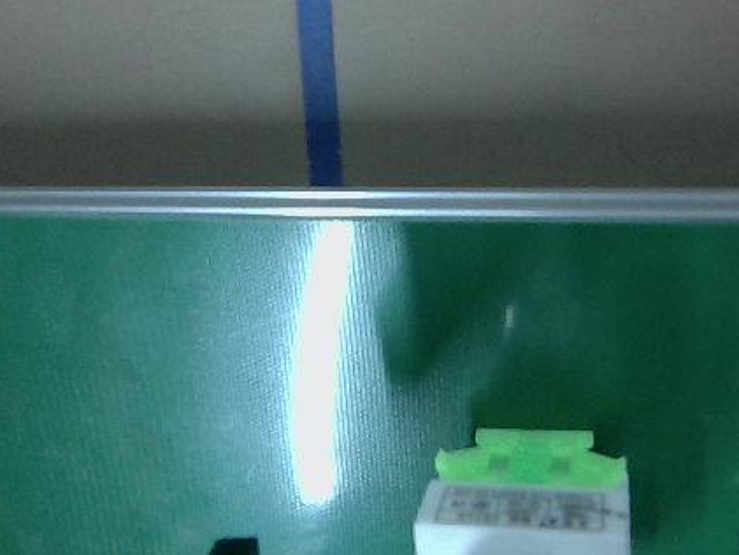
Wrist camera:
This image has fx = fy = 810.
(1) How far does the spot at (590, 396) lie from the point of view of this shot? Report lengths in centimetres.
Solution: 15.9 centimeters
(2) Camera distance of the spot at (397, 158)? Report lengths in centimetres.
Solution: 22.6 centimeters
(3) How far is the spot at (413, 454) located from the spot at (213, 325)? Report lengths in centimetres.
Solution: 5.1 centimeters
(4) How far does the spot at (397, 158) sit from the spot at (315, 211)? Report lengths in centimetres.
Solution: 6.8 centimeters
